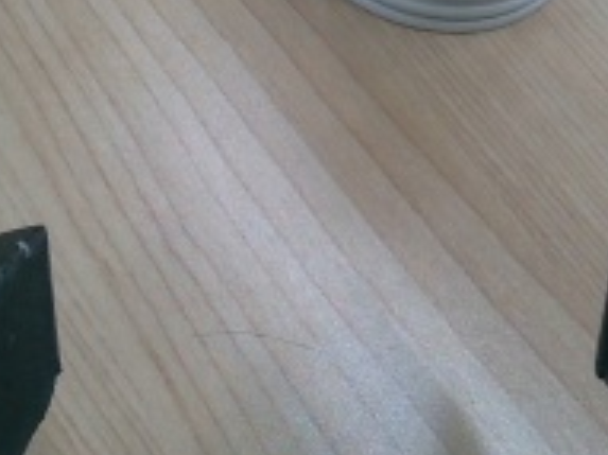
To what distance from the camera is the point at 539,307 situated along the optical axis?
0.147m

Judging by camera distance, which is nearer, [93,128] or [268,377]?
[268,377]

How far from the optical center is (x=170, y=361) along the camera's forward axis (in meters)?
0.136

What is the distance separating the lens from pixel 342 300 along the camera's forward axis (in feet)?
0.473

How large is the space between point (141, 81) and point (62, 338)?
0.066 m

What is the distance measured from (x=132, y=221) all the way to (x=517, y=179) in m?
0.087

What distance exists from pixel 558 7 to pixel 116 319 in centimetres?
14.0

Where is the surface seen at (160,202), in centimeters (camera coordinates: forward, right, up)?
(15.2, -3.2, 0.6)

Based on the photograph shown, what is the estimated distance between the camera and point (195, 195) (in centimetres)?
15.3

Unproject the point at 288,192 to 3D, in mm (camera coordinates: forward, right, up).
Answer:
(155, -4, 8)

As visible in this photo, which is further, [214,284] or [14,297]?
[214,284]

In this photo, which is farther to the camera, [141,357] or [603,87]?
[603,87]

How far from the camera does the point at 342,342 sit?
14.0 cm

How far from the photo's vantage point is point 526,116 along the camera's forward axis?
0.170 meters

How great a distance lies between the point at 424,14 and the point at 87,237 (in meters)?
0.099

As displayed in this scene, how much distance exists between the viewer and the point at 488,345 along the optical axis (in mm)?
142

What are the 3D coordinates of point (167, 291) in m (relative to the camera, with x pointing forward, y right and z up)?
(0.142, -0.029, -0.013)

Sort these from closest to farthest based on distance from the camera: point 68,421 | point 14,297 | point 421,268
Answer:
point 14,297
point 68,421
point 421,268

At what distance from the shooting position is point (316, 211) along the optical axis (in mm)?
154

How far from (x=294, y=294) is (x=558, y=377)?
0.055m

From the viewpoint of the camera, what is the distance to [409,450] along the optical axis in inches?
5.17

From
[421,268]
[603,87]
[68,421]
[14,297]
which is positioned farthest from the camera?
[603,87]

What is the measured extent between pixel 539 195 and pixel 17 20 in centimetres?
13.6
